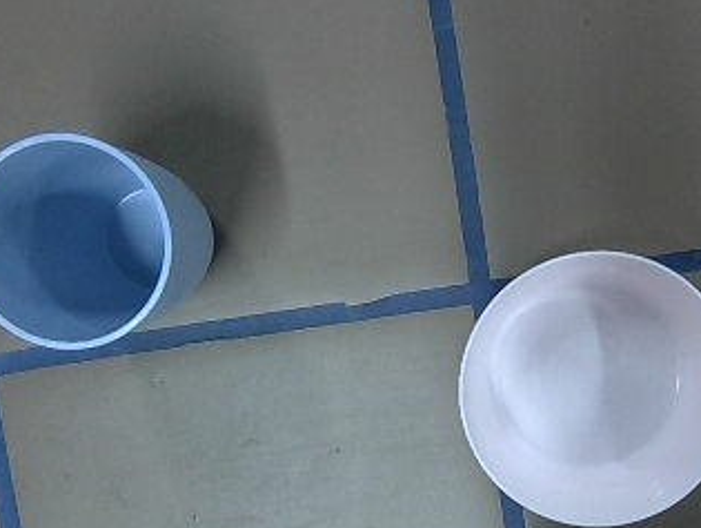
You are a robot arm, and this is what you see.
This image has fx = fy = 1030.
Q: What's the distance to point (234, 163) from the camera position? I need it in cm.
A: Estimated at 49.4cm.
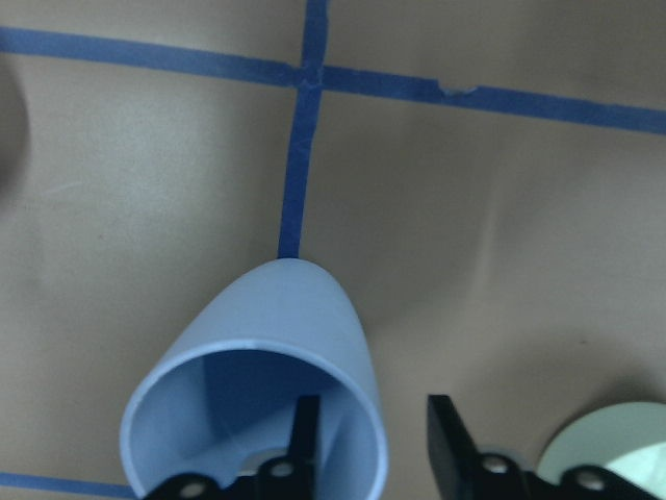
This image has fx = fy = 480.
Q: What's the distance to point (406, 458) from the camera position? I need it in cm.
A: Estimated at 26.8cm.
